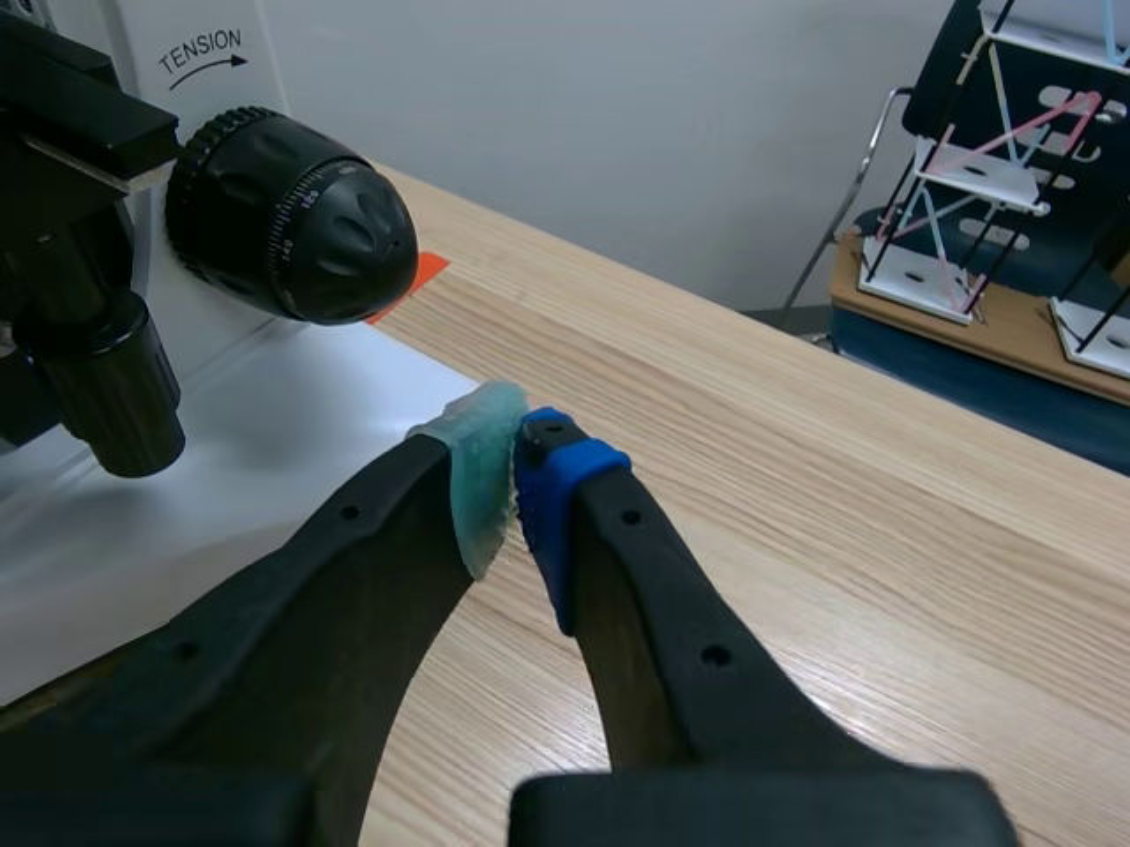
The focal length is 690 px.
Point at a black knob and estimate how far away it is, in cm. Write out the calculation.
Pixel: (292, 219)
Edges: (253, 304), (334, 141)
Span in pixels = √((334 − 253)² + (304 − 141)²) = 182 px
Actual span ≈ 5.1 cm
Depth = focal length × actual span / span in pixels = 690 × 5.1 / 182 = 19.3 cm
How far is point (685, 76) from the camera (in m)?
1.122
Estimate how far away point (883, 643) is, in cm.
27.8
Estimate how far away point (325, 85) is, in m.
1.043
